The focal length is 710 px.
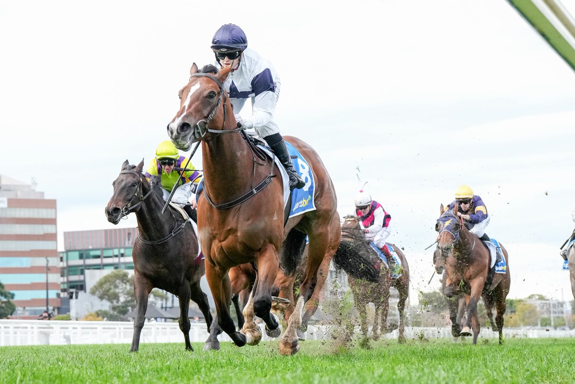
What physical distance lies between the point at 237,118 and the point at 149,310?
51.1 metres

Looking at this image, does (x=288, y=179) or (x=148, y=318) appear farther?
(x=148, y=318)

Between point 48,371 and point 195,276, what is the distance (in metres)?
5.24

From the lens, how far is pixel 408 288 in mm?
14094

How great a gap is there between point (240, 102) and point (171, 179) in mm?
3512

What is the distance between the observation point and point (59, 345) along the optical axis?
535 inches

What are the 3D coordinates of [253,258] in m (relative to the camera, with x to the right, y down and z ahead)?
(-0.29, 0.56, 6.12)

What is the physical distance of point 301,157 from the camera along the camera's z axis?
7461 millimetres

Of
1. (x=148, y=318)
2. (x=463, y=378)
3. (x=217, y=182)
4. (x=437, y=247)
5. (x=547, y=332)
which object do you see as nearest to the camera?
(x=463, y=378)

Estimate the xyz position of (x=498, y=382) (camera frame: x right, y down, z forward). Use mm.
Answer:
(1195, 1078, 4055)

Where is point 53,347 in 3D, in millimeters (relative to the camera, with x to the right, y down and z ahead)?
(-4005, 2658, 12250)

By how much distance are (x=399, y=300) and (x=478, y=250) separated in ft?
8.29

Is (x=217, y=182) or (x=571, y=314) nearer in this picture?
(x=217, y=182)

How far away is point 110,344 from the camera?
14.7 meters

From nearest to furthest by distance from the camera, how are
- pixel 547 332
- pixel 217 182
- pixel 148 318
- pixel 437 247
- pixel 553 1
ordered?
pixel 553 1 < pixel 217 182 < pixel 437 247 < pixel 547 332 < pixel 148 318

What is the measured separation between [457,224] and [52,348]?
6874mm

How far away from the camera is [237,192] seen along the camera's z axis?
19.5ft

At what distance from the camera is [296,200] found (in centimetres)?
700

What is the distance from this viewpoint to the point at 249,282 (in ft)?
29.5

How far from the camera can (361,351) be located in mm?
8375

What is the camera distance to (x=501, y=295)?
13078 mm

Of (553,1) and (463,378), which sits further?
(463,378)

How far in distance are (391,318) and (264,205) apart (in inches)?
351
